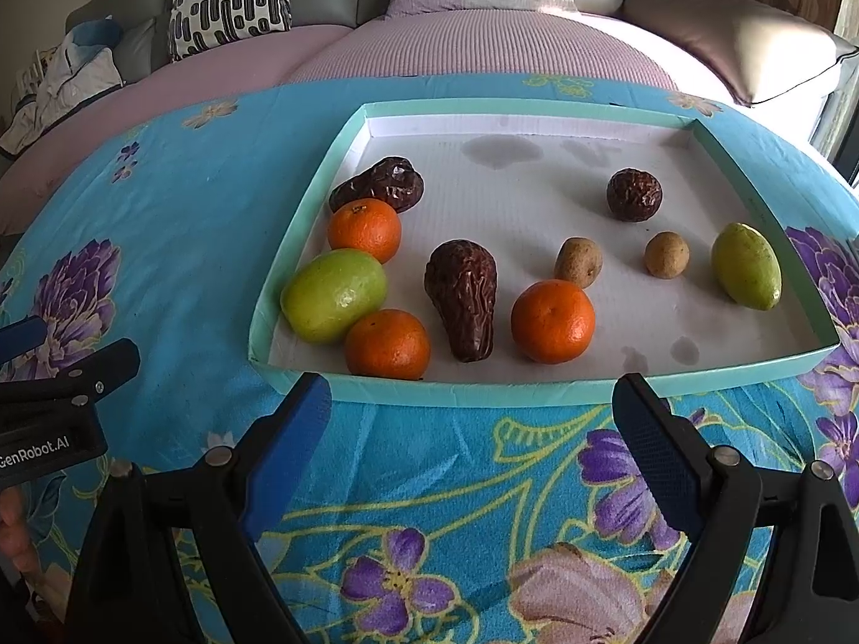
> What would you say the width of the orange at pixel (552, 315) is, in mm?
35 mm
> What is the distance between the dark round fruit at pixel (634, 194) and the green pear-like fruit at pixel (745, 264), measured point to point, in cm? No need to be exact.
8 cm
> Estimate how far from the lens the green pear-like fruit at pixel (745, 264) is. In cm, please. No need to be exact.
16 cm
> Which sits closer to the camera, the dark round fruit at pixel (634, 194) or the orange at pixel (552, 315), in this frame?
the orange
